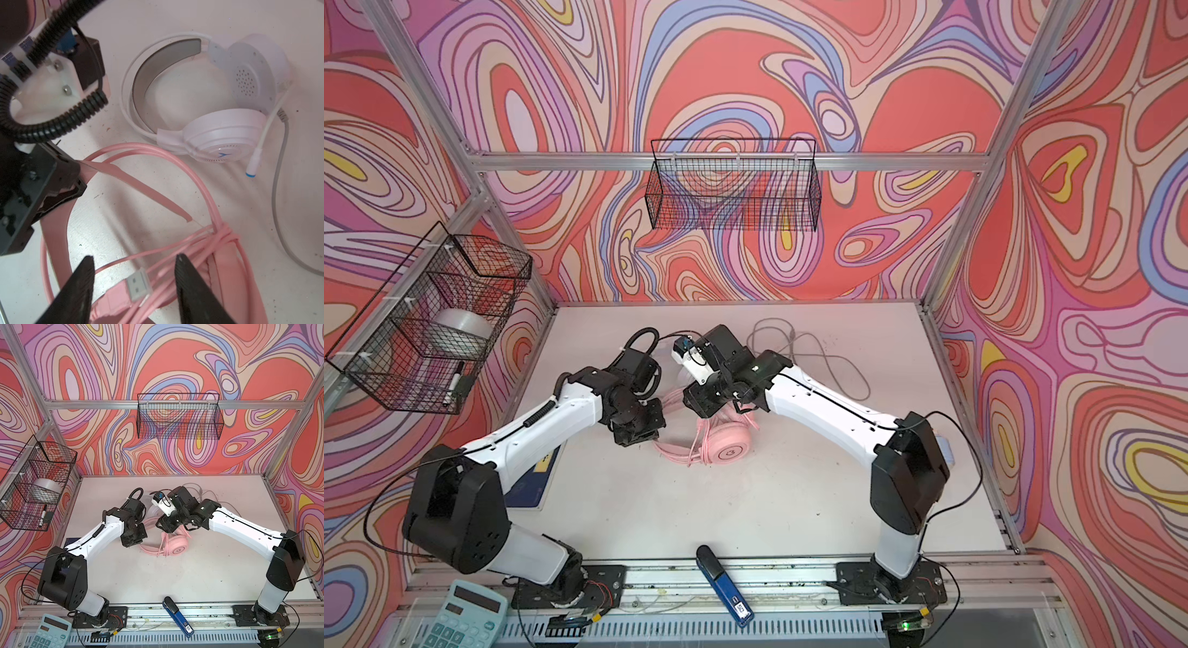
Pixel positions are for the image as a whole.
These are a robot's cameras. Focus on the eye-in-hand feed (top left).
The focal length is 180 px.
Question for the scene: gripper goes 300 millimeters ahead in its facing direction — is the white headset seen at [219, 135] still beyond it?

Nope.

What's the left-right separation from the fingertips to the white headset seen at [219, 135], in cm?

It comes to 9.3 centimeters to the right.

